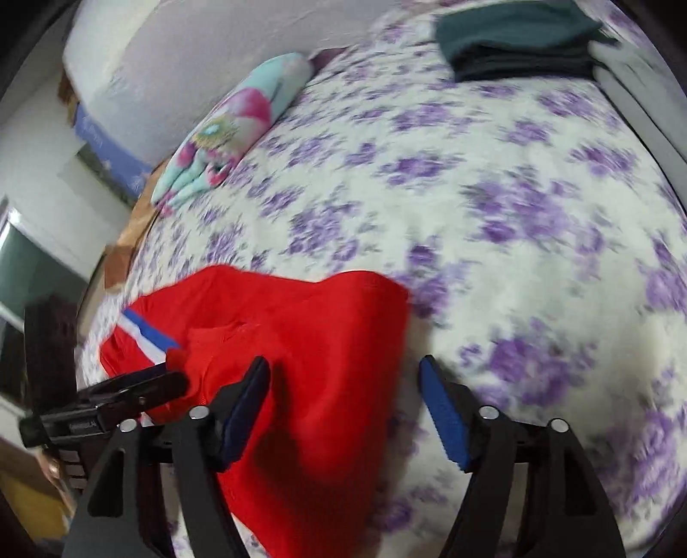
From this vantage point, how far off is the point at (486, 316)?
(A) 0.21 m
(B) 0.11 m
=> (B)
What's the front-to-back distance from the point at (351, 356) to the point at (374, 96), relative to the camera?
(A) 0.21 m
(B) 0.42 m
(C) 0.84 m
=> (A)
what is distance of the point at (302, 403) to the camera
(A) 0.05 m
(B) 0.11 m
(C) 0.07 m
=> (B)
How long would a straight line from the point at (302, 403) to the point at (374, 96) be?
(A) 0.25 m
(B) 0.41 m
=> (B)
